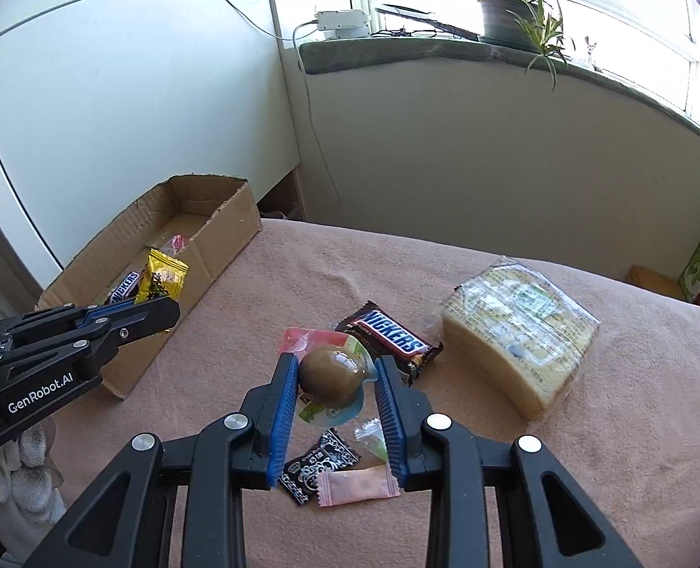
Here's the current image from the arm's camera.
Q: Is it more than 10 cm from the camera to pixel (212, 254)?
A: Yes.
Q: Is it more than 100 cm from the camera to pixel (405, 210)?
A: No.
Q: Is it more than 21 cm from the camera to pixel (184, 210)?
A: Yes.
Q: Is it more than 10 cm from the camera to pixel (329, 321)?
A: Yes.
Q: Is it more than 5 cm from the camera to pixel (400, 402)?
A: Yes.
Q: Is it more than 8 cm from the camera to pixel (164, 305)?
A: Yes.
